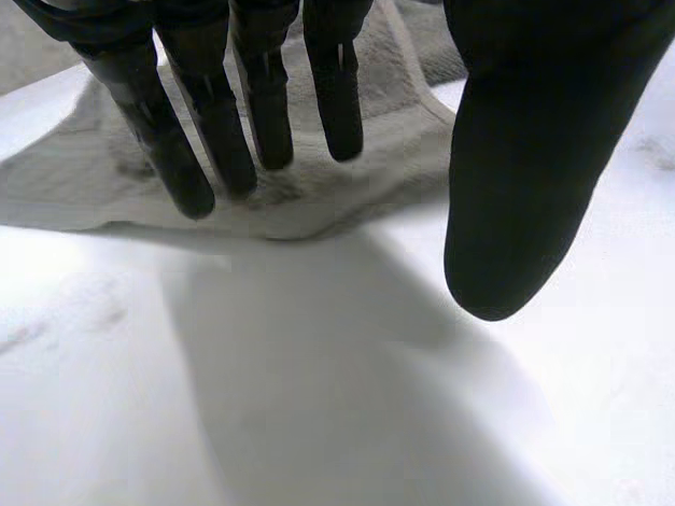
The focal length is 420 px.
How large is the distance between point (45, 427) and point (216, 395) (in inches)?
2.95

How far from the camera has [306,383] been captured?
0.161 meters

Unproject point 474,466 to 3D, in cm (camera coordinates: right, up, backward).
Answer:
(4.3, -6.8, -13.2)

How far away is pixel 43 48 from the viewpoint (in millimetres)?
578

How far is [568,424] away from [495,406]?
0.023 metres

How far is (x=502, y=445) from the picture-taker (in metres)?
0.135

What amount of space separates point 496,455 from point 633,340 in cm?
6.5

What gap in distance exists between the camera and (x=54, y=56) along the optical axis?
1.928 ft

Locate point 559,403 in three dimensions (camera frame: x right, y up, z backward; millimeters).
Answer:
(74, -50, -140)

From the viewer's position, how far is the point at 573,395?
5.52 inches

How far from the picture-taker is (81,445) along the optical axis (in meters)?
0.163

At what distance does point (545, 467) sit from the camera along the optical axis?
12.9 centimetres

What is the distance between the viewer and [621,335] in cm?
15.0

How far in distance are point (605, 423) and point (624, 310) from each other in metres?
0.045

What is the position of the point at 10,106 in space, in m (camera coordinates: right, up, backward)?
(-0.419, 0.188, -0.538)

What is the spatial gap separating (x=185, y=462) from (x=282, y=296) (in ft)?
0.245

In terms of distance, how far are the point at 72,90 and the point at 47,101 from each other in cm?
3.1

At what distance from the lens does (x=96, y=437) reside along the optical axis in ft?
0.538
